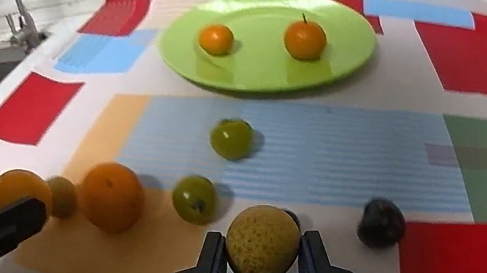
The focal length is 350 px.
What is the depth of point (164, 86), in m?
0.310
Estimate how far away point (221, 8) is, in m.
0.396
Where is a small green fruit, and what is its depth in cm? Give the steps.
Location: (192, 194)
Edge pixels: (194, 175), (194, 224)
Span in pixels = 224 - 175 = 49 px
Real span ≈ 2.8 cm
Distance = focal length * real span / span in pixels = 350 * 2.8 / 49 = 20.0 cm
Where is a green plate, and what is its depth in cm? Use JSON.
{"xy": [258, 64], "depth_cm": 32.0}
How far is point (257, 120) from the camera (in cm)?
26.9
